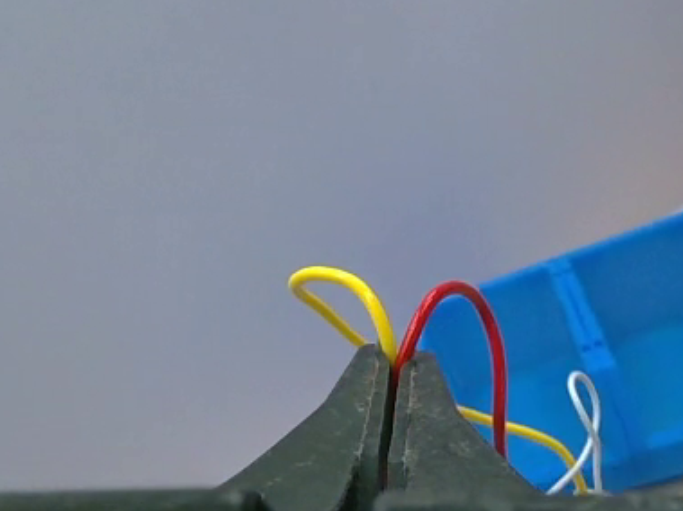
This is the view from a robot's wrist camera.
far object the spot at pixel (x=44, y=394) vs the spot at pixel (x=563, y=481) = spot at pixel (x=44, y=394)
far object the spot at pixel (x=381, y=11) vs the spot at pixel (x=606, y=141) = spot at pixel (x=606, y=141)
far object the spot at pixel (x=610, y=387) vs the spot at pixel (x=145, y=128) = spot at pixel (x=145, y=128)
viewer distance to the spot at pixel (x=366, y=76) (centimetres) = 69
